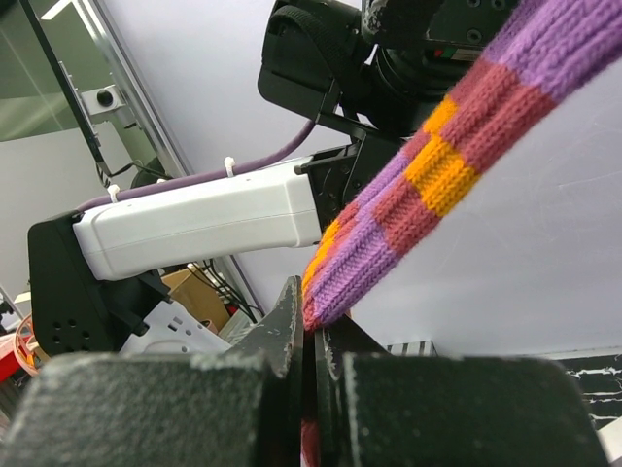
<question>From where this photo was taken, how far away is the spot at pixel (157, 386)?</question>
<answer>3.2 cm.</answer>
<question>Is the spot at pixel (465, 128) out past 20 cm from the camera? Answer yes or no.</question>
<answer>No.</answer>
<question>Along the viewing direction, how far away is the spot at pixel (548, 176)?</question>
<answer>47.5 cm.</answer>
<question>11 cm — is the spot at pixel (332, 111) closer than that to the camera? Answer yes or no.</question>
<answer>No.</answer>
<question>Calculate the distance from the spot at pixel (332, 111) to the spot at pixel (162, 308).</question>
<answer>22.3 cm.</answer>
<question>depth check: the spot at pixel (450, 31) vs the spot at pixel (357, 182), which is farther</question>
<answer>The spot at pixel (357, 182).</answer>
